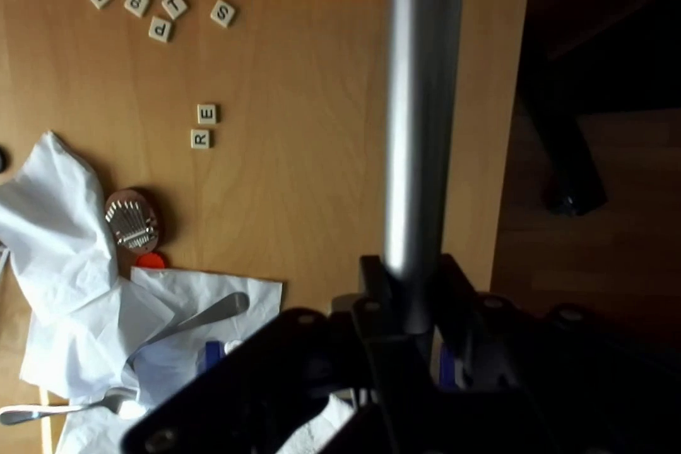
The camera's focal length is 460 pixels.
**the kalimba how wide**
4.9 centimeters

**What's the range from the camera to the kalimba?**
47.7 centimeters

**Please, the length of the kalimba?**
6.9 centimeters

